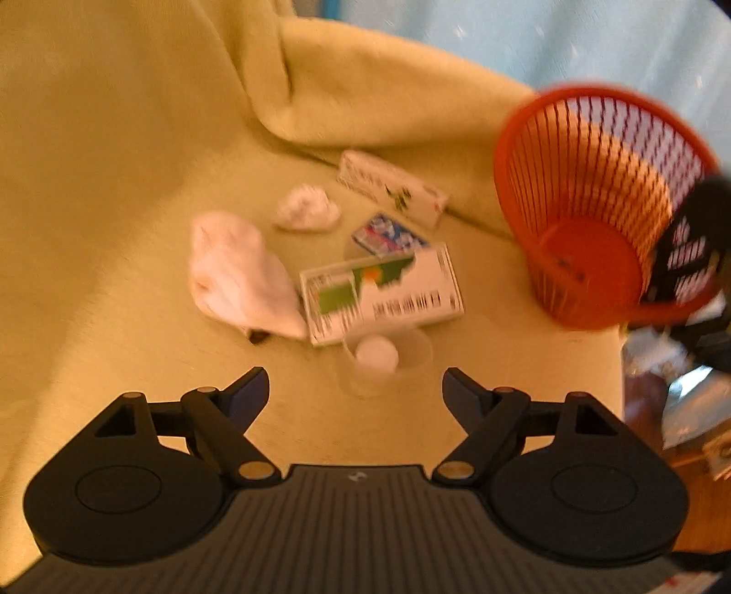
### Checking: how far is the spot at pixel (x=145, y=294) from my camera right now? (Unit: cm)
That's 24.2 centimeters.

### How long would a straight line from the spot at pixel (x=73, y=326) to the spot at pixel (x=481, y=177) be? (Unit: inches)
That's roughly 15.9 inches.

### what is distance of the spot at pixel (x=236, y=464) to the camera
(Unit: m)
It's 0.063 meters away.

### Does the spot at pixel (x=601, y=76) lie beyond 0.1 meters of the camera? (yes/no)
yes

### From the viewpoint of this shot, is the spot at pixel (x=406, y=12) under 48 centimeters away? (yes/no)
yes

